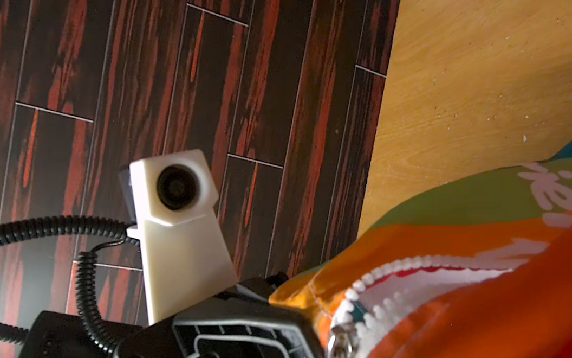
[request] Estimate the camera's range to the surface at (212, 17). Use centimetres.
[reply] About 72.5cm.
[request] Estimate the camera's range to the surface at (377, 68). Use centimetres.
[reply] About 79.5cm.
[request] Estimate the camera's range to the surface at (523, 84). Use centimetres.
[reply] About 37.0cm.
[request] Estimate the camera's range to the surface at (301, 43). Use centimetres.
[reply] About 76.2cm.
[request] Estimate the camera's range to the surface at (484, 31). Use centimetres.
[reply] About 45.2cm.
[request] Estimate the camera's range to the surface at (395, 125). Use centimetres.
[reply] About 63.3cm.
